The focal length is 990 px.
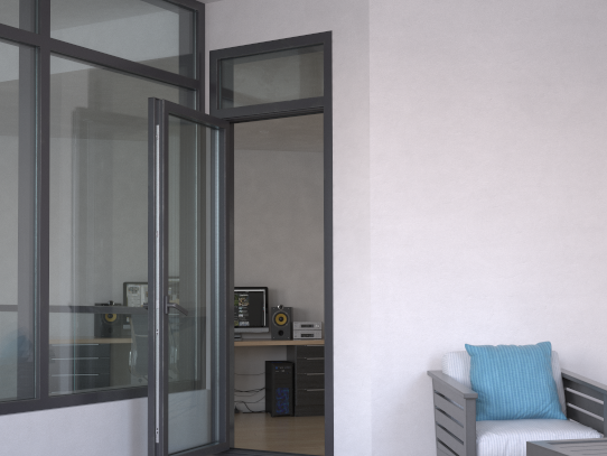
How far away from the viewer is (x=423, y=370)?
556 cm

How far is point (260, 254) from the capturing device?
10323 mm

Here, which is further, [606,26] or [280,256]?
[280,256]

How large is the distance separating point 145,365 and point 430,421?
5.48 feet

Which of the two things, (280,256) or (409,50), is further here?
(280,256)

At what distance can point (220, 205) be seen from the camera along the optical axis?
6.10 meters

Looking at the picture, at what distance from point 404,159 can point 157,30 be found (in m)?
1.67

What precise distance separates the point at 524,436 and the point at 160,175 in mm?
2373

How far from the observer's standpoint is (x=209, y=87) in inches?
247

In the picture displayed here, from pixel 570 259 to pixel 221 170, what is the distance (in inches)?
85.3

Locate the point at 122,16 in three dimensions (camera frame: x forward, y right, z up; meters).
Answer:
(5.76, -1.02, 1.19)

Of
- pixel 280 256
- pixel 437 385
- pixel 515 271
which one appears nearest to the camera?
pixel 437 385

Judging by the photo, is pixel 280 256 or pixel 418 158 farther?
pixel 280 256

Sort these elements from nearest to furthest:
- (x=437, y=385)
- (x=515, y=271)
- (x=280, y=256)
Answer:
(x=437, y=385)
(x=515, y=271)
(x=280, y=256)

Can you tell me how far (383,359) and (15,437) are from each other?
197cm

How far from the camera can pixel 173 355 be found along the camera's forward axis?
18.3 ft

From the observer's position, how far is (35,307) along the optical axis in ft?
16.9

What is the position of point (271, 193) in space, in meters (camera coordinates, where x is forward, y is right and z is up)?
(10.39, -0.33, 0.36)

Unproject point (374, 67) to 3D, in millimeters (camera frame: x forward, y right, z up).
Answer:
(5629, 404, 902)

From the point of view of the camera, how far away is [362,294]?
5560mm

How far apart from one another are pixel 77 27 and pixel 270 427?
4586 millimetres

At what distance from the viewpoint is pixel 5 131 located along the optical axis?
16.5ft

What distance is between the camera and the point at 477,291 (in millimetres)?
5646
